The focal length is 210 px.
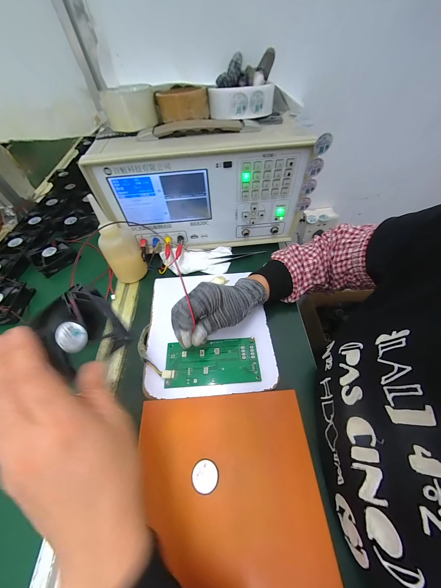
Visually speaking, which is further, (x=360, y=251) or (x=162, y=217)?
(x=162, y=217)

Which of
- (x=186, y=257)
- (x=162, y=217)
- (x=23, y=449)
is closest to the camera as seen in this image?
(x=23, y=449)

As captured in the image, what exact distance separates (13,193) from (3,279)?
264 millimetres

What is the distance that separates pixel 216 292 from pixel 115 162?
247mm

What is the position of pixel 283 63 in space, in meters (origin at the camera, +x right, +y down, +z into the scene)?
(0.100, -0.369, 0.335)

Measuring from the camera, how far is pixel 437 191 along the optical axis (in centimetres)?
57.3

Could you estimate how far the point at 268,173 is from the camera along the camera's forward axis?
33.0 centimetres

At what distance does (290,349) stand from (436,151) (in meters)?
0.580

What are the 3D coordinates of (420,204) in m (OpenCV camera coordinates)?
(0.571, -0.256, 0.596)

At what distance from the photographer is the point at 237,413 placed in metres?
0.273

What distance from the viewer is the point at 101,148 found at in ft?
1.140

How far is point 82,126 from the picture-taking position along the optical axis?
0.429 meters

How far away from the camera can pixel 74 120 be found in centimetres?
42.0

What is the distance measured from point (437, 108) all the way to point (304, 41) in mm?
320

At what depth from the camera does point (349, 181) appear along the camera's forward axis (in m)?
0.524

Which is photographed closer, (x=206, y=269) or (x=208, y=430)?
(x=208, y=430)

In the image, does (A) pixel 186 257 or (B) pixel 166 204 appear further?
(A) pixel 186 257

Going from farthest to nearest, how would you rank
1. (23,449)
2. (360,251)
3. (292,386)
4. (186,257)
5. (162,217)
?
(186,257) > (162,217) > (292,386) > (360,251) > (23,449)

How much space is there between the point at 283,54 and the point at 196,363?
0.475 metres

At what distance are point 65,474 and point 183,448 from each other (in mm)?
147

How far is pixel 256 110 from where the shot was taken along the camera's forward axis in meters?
0.334

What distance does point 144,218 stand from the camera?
15.19 inches

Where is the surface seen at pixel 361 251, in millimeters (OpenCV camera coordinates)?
(199, -60, 296)
